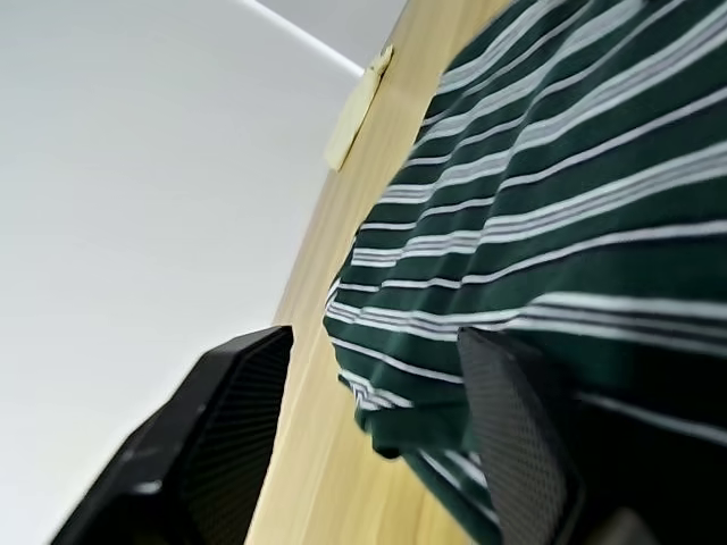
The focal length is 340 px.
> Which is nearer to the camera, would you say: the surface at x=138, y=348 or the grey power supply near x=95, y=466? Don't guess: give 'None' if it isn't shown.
None
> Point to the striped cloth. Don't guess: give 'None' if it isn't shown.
x=545, y=227
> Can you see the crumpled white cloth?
No
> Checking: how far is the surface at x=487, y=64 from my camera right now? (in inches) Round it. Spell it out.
Nine inches
